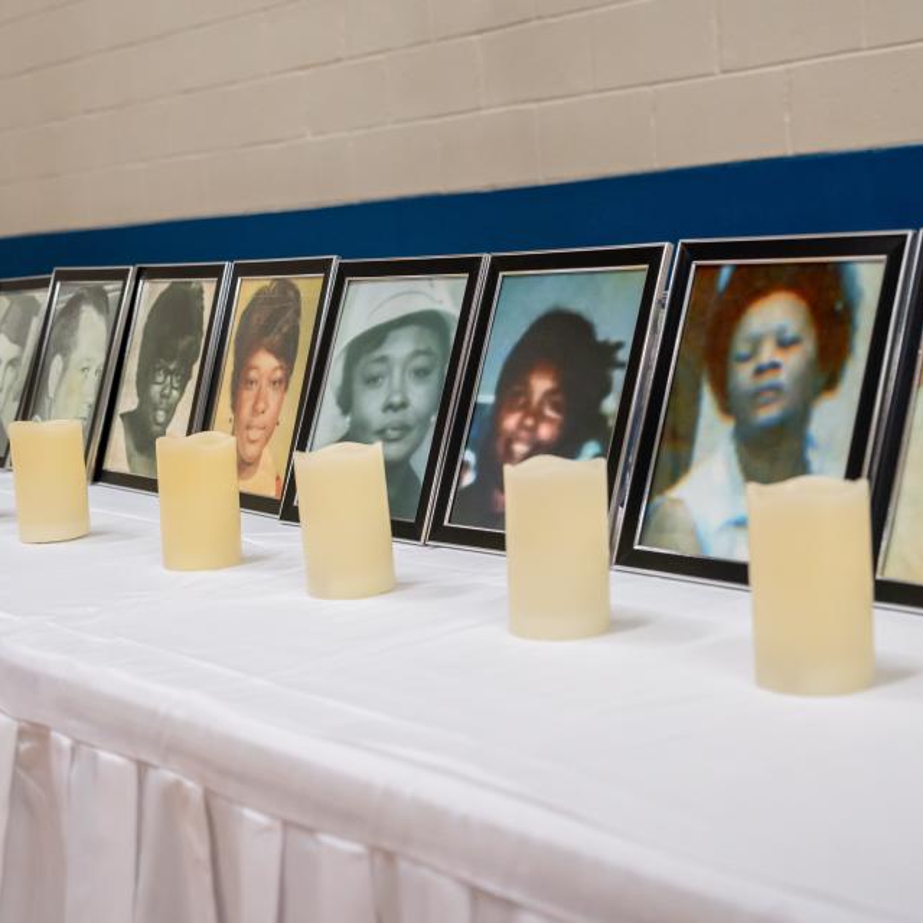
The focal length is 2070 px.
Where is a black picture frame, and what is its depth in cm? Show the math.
Pixel: (667, 375)
Edges: (617, 568), (854, 234)
Apparent size = sqrt((854 - 617)^2 + (568 - 234)^2) = 410 px
Real size: about 32.0 cm
Distance from the camera = focal length * real size / apparent size = 2070 * 32.0 / 410 = 161.6 cm
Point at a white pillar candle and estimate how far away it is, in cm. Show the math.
Pixel: (812, 586)
Edges: (806, 479), (818, 692)
Apparent size = sqrt((818 - 806)^2 + (692 - 479)^2) = 213 px
Real size: about 13.6 cm
Distance from the camera = focal length * real size / apparent size = 2070 * 13.6 / 213 = 132.2 cm
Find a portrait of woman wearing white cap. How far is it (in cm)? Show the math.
Pixel: (390, 375)
Edges: (390, 514), (401, 280)
Apparent size = sqrt((401 - 390)^2 + (514 - 280)^2) = 234 px
Real size: about 21.4 cm
Distance from the camera = focal length * real size / apparent size = 2070 * 21.4 / 234 = 189.3 cm
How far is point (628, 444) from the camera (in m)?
1.672
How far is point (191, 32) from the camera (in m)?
2.522
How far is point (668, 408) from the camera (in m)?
1.655
